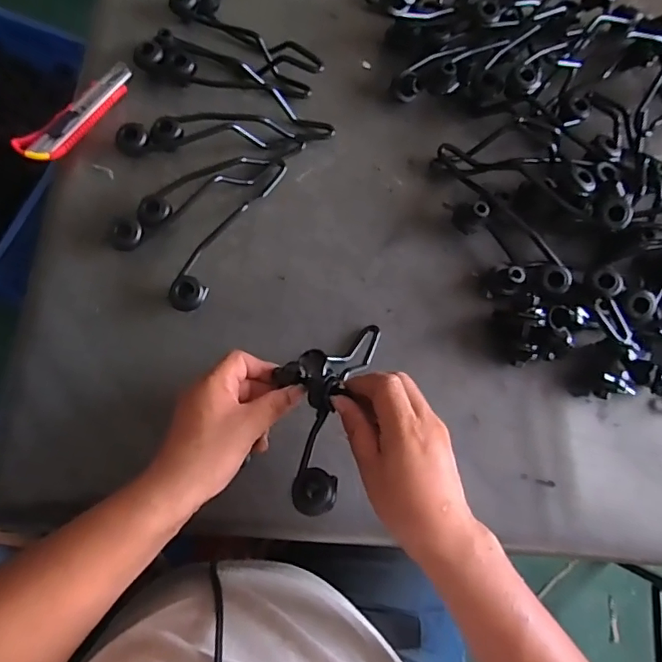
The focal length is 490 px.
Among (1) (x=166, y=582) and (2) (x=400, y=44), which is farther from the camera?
(2) (x=400, y=44)

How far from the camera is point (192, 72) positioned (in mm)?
525

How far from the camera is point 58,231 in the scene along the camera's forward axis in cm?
46.7

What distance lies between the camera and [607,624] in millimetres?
1248

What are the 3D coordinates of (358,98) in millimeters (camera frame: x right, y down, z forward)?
(30, -275, 578)

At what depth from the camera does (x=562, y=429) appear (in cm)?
52.5

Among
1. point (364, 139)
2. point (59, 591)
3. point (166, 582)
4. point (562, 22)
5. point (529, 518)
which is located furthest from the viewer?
point (562, 22)

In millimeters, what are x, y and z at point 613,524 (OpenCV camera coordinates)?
(267, 185, 521)

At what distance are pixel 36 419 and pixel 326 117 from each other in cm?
43.7

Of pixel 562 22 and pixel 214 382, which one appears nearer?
pixel 214 382

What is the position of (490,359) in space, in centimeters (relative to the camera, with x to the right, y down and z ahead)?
(15.8, 2.7, 52.6)

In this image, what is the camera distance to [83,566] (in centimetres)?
32.9

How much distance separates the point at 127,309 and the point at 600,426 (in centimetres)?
48.6

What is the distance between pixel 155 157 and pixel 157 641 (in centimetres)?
45.3

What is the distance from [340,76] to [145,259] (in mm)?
325

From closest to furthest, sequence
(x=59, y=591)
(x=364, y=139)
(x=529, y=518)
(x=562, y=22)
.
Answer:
(x=59, y=591)
(x=529, y=518)
(x=364, y=139)
(x=562, y=22)

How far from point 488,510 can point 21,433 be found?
438mm

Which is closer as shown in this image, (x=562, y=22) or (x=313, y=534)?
(x=313, y=534)

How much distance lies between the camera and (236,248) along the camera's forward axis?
0.495m

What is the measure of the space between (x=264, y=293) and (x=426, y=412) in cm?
20.6

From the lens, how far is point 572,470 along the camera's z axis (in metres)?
0.517

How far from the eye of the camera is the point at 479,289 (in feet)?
1.794

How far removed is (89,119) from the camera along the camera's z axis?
497mm
